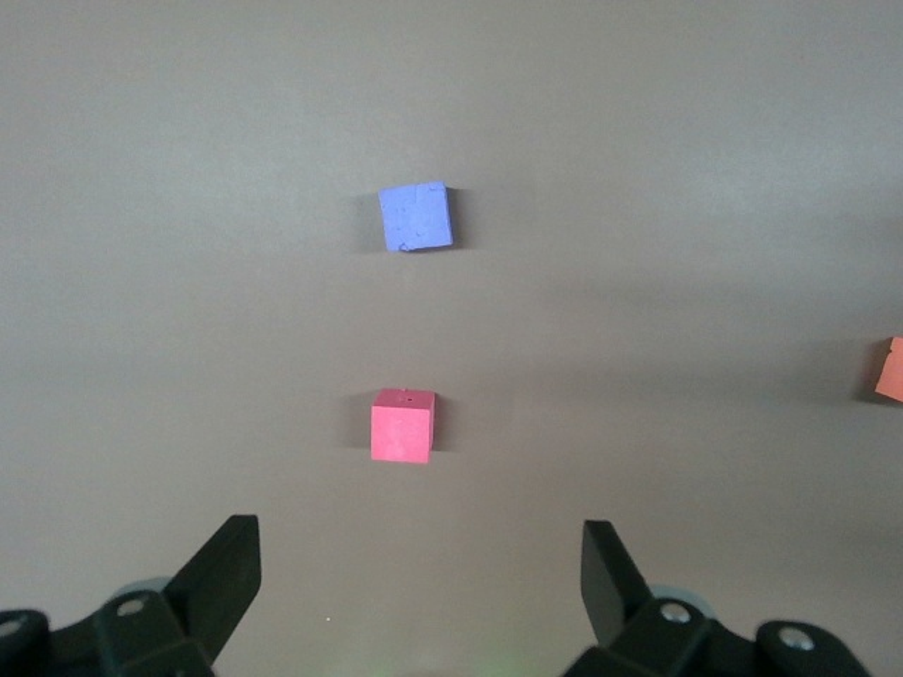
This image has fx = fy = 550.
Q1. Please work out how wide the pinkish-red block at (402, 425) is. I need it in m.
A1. 0.065 metres

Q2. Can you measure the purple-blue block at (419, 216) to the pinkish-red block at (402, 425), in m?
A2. 0.208 metres

